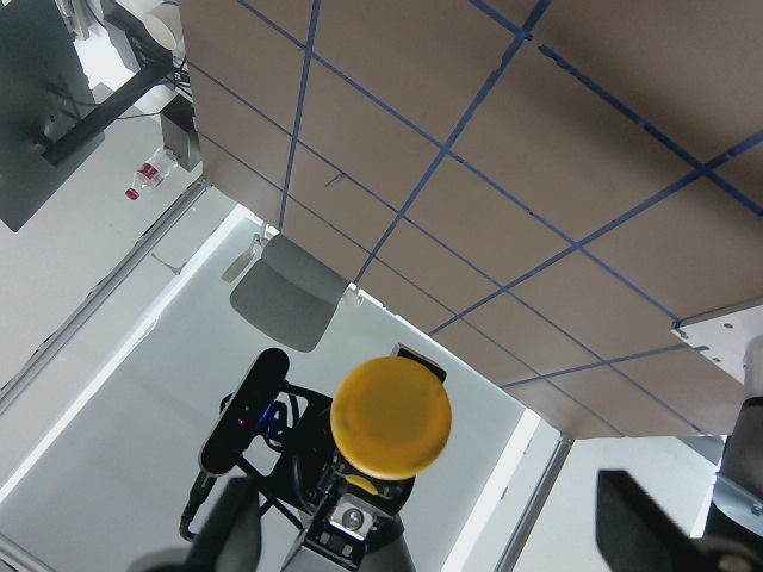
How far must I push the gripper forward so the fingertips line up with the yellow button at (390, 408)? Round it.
3 cm

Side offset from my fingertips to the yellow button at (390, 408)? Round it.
left: 1 cm

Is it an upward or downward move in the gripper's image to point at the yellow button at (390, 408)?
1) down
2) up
2)

